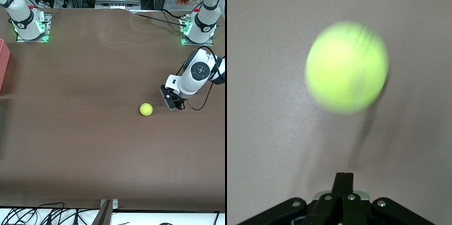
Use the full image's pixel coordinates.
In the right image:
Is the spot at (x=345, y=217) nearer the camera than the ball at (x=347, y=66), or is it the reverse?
Should be the spot at (x=345, y=217).

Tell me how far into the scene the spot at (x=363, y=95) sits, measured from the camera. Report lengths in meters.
That's 0.168 meters.

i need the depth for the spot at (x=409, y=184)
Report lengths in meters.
The camera is 0.191 meters from the spot at (x=409, y=184).

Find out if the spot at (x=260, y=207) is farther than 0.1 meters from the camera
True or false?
True.

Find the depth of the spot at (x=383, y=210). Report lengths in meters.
Looks like 0.101 meters.

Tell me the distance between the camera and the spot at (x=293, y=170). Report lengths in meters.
0.194 meters, roughly.

